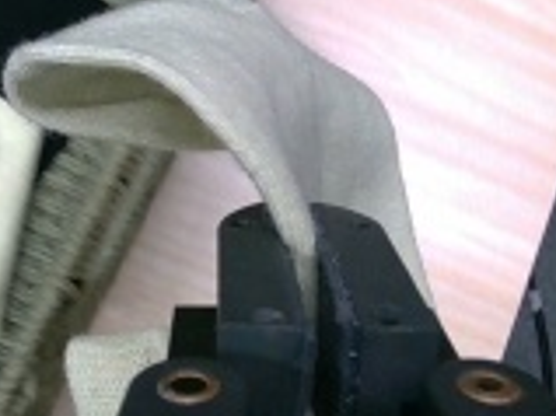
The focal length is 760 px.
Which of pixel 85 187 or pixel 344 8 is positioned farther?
pixel 344 8

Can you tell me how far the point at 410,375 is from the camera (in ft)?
0.260

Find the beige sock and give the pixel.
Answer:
[271, 106]

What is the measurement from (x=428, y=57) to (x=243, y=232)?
0.877ft

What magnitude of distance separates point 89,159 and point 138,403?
0.857 feet

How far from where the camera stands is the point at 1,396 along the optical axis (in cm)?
19.2

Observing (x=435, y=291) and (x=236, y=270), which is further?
(x=435, y=291)

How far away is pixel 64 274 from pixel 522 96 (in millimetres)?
241

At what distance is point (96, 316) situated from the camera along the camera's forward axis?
31.2cm

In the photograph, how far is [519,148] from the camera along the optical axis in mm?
353

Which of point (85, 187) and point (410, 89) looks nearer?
point (85, 187)

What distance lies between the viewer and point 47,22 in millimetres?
319

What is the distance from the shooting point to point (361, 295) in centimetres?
8.5

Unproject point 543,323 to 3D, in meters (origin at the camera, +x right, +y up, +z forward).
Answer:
(0.329, -0.144, 0.967)

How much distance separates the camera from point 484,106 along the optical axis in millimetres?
355

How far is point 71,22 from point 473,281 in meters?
0.207

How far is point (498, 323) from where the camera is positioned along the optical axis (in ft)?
1.106

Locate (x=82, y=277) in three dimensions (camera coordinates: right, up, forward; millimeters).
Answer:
(-59, -21, 225)
